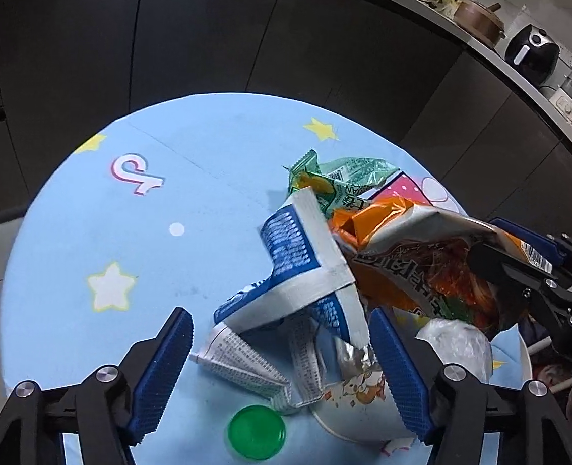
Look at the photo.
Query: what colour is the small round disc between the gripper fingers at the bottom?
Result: it's green.
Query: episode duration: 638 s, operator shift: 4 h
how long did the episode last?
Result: the episode lasted 638 s.
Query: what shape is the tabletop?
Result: the tabletop is round.
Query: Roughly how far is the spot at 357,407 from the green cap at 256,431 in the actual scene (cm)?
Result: Just about 6.6 cm.
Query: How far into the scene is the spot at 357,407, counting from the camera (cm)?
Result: I'd estimate 15.9 cm.
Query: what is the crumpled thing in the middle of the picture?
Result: it's a blue and white wrapper.
